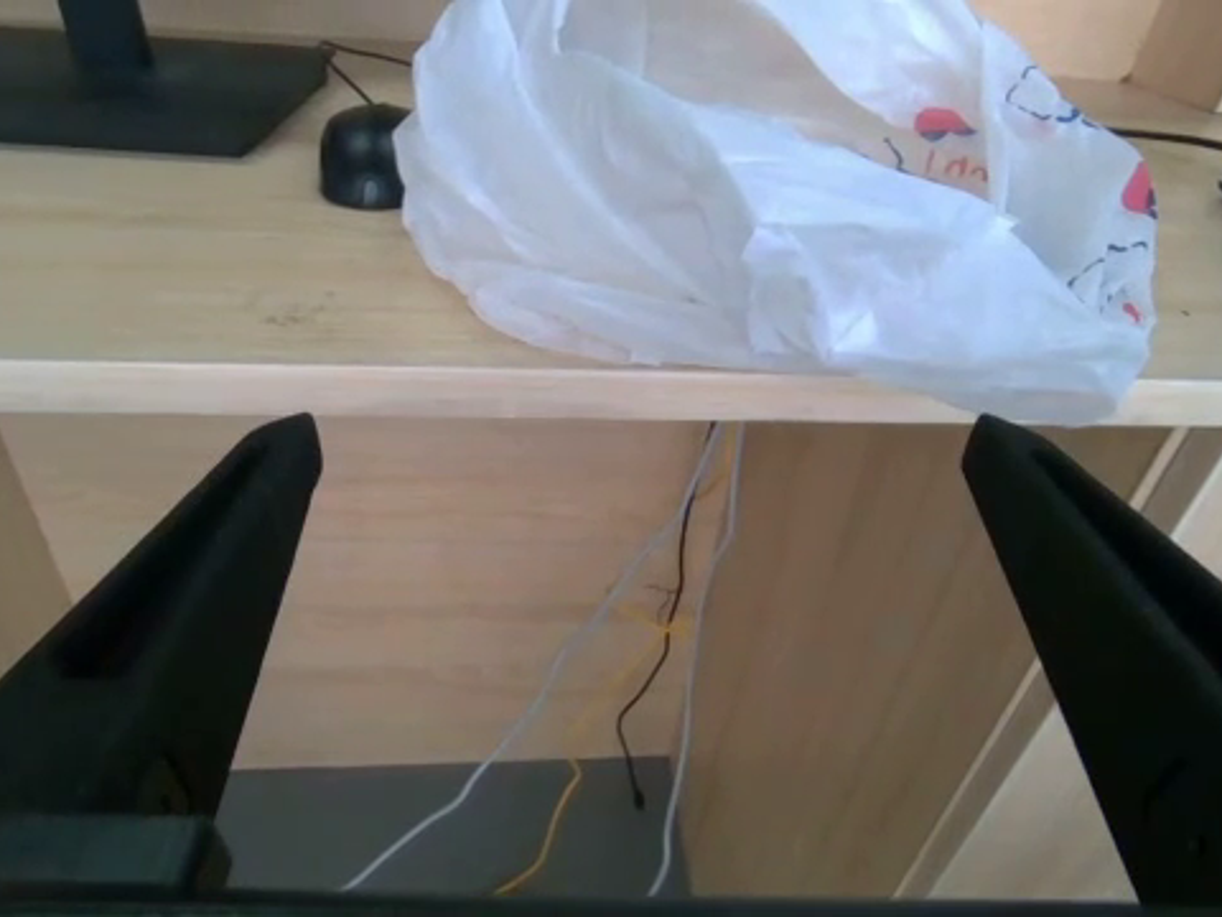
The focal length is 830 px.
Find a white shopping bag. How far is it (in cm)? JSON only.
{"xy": [742, 177], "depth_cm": 17.4}
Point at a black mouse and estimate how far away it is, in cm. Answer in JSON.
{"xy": [360, 156], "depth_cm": 36.1}
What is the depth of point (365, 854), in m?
1.056
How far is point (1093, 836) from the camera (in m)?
0.468
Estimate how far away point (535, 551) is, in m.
0.934
